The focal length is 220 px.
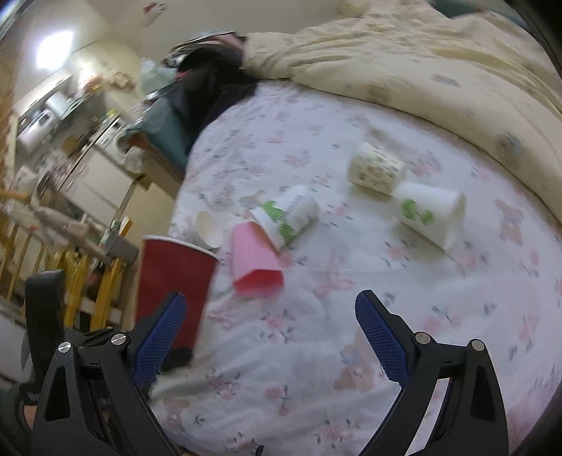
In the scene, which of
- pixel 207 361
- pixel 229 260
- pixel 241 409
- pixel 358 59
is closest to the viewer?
pixel 241 409

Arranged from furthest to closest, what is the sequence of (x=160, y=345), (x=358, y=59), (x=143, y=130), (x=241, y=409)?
1. (x=143, y=130)
2. (x=358, y=59)
3. (x=241, y=409)
4. (x=160, y=345)

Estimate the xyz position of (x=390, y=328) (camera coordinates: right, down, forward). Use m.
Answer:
(0.046, 0.041, 0.077)

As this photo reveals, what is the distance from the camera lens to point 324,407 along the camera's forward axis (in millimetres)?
179

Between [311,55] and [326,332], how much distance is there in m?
0.72

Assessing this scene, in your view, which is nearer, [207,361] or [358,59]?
[207,361]

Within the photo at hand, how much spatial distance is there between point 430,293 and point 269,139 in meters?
0.45

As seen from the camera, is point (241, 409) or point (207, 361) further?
point (207, 361)

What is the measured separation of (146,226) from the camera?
5.215 ft

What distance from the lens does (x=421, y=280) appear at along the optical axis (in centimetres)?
21.8

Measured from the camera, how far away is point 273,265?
0.884ft

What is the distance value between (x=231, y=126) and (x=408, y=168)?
1.710ft

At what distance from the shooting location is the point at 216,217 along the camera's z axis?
16.99 inches

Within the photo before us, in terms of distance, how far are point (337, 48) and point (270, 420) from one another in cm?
86.4

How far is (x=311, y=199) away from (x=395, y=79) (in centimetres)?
31.1

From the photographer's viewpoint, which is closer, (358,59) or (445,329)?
(445,329)

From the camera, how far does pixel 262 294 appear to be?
29.8cm

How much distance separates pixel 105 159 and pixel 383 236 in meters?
2.93

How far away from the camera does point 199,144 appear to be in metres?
0.61

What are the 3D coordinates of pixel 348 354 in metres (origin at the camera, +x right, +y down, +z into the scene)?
(0.076, 0.140, 0.210)

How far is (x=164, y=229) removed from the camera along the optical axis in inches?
55.94

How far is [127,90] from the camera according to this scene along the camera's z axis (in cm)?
209.5

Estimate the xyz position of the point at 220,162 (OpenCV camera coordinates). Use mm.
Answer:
(-150, -165, 522)
